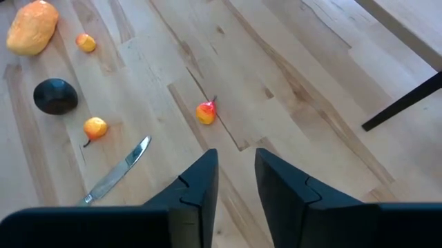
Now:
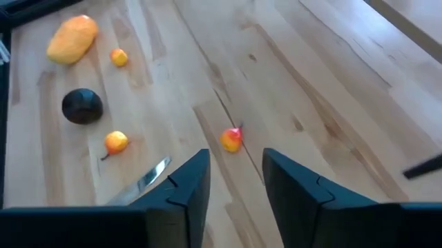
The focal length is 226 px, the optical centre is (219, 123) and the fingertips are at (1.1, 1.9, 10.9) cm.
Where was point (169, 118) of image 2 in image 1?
[145, 99]
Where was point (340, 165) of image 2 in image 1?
[308, 126]
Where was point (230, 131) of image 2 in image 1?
[204, 105]
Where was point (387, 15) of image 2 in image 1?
out of view
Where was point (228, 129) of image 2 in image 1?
[203, 104]
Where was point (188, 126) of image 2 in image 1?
[164, 105]
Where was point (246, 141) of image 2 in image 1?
[220, 112]
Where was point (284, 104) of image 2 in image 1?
[254, 74]
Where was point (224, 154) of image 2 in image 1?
[200, 127]
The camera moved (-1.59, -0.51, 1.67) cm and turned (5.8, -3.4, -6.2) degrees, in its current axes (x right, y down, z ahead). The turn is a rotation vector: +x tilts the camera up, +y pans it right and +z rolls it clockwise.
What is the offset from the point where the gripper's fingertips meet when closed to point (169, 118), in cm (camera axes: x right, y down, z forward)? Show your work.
Match in image 1: (145, 99)
Lens distortion: small
Corrected for the turn = (145, 99) rotated by (-5.8, 3.4, 6.2) degrees = (162, 115)
Shift in x = 162 - 169 = -7 px, too small to triangulate
Estimated depth ≈ 35.7 cm
Right of the camera = (x - centre x) · depth / focal length = (169 - 219) · 35.7 / 226 = -7.9 cm
Down from the camera = (y - centre y) · depth / focal length = (118 - 123) · 35.7 / 226 = -0.8 cm
Offset = (right, down, depth) - fingertips = (-7.9, -0.8, 35.7) - (1.1, 1.9, 10.9) = (-9.0, -2.7, 24.8) cm
Is that point where the fingertips would close? no
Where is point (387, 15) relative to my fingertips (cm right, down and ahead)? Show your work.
Match in image 1: out of view, so can't triangulate
Estimated depth ≈ 20.6 cm
Right of the camera ≈ 15.5 cm
Down from the camera ≈ -10.0 cm
Offset = (right, down, depth) - fingertips = (15.5, -10.0, 20.6) - (1.1, 1.9, 10.9) = (14.4, -11.9, 9.7) cm
Is that point where the fingertips would close? no
